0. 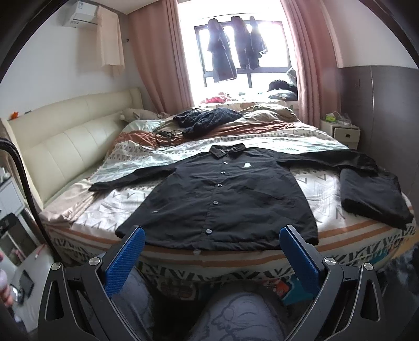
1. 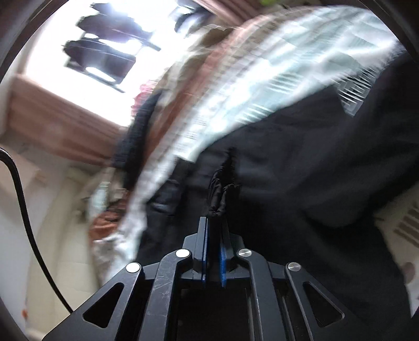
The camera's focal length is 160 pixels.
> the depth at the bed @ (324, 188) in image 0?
About 416 mm.
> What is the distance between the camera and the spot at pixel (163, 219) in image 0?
That's 396 mm.
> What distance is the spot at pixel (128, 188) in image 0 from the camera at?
Roughly 616 mm.
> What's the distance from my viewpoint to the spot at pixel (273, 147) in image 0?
Roughly 809 mm.
